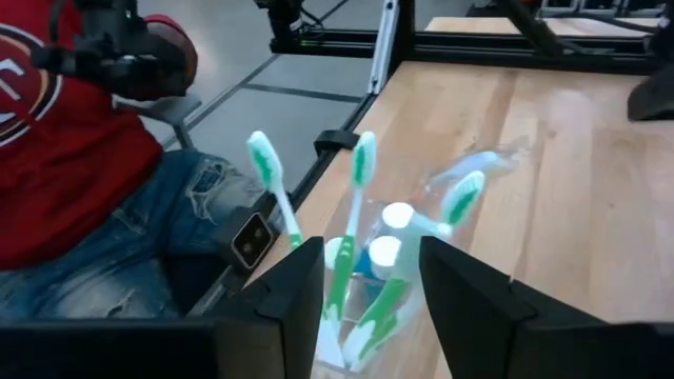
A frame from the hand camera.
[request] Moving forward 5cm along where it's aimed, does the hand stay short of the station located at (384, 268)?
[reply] yes
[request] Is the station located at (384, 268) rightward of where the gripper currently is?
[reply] yes
